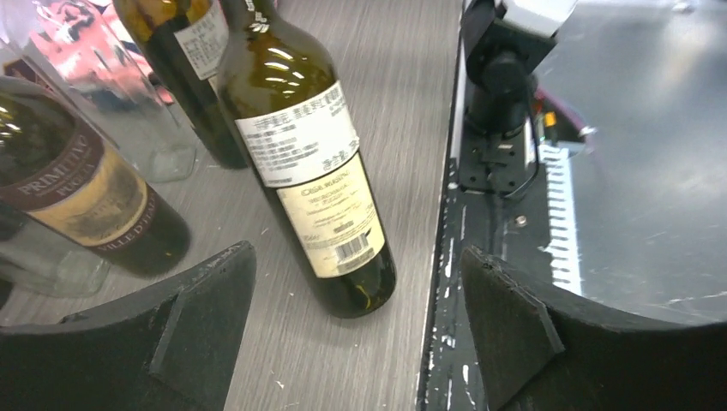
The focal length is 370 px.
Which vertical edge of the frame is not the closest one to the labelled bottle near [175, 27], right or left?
right
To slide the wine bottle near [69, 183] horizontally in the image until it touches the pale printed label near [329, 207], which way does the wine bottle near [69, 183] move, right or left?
right
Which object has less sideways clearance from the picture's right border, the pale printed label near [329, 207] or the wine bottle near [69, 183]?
the pale printed label
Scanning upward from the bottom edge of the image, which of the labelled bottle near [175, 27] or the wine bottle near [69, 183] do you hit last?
the labelled bottle
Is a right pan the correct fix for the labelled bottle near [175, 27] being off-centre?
no
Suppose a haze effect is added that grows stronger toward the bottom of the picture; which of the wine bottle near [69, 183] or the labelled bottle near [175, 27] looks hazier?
the wine bottle
